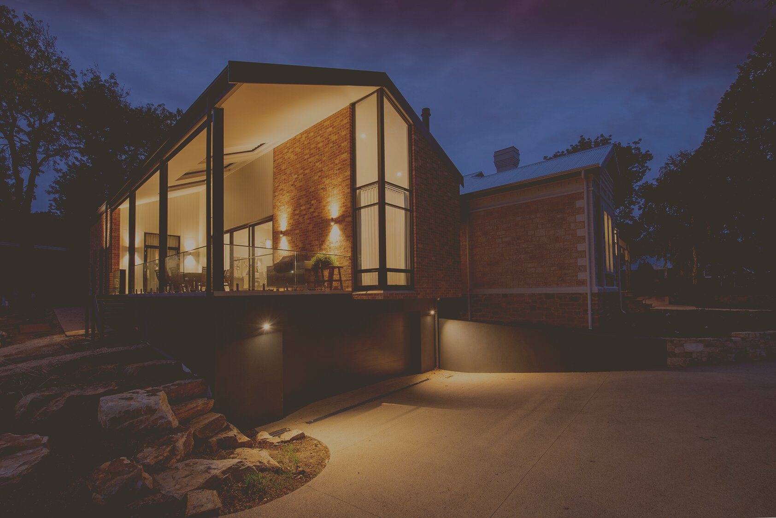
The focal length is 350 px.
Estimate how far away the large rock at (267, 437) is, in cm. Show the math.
Edge pixels: (255, 438), (280, 439)
Actual span ≈ 37.8 cm
Span in the image = √((280 - 255)² + (439 - 438)²) = 25 px
Depth = focal length · actual span / span in the image = 350 · 37.8 / 25 = 529.2 cm
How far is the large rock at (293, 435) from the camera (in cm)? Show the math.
Edge pixels: (279, 438), (304, 432)
Actual span ≈ 37.9 cm
Span in the image = √((304 - 279)² + (438 - 432)²) = 26 px
Depth = focal length · actual span / span in the image = 350 · 37.9 / 26 = 510.2 cm
